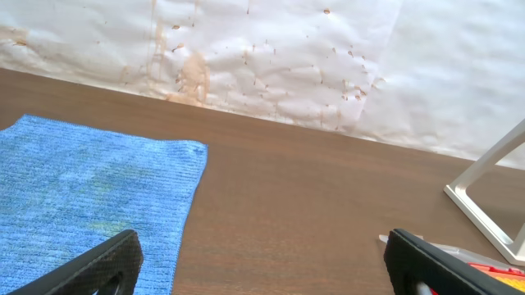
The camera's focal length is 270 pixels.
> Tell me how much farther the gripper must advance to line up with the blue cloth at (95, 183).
Looks like 19.5 centimeters.
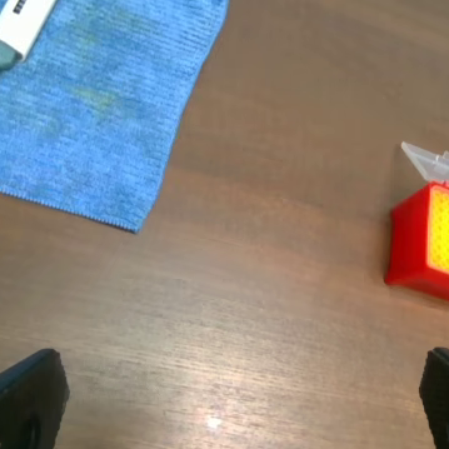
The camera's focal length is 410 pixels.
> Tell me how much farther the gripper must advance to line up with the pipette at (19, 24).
Looks like 30.1 centimeters.
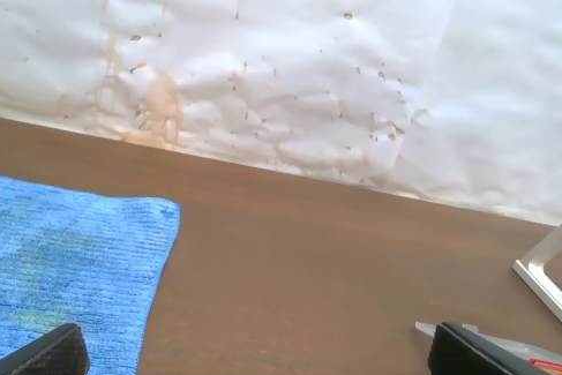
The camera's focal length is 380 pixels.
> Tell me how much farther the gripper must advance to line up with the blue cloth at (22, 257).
Looks like 19.5 centimeters.
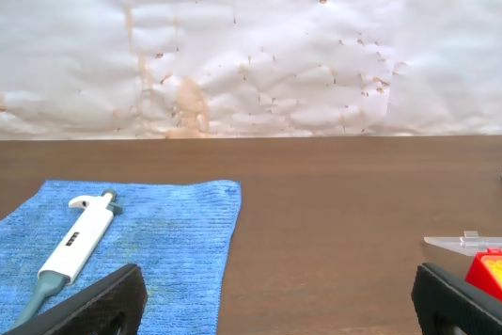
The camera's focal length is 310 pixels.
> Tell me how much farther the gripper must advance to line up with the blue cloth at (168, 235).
Looks like 20.8 centimeters.
